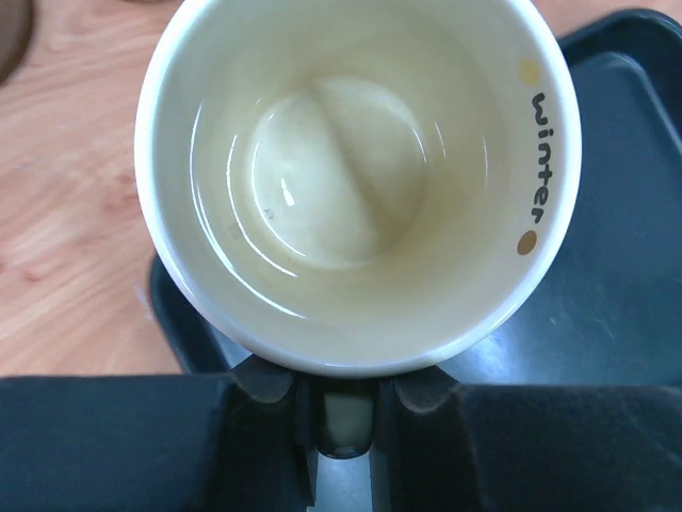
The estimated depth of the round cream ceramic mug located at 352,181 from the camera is 5 inches.
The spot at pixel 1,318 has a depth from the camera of 9 inches.
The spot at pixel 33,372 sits 9 inches from the camera.
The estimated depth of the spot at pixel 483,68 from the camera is 4 inches.
